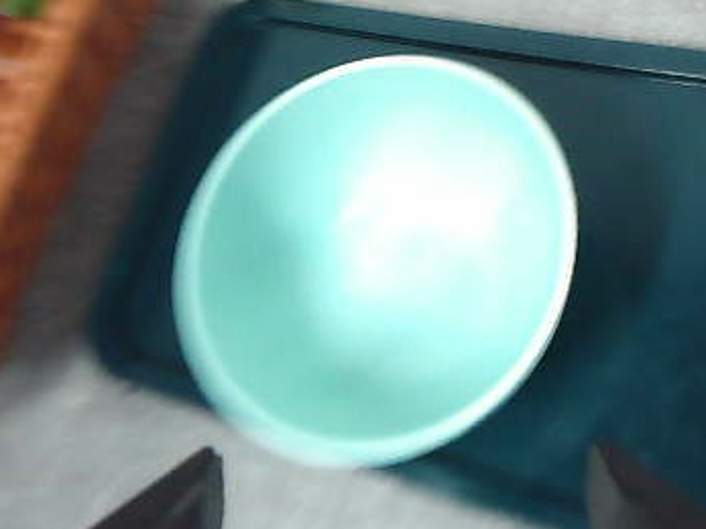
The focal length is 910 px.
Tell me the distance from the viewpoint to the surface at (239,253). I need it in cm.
29.7 cm
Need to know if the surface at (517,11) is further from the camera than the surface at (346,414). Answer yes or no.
Yes
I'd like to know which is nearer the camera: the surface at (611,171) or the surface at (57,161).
The surface at (611,171)
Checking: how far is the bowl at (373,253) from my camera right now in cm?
32.2 cm
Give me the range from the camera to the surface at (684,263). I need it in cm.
28.3 cm
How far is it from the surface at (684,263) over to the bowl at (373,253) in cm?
10.4 cm
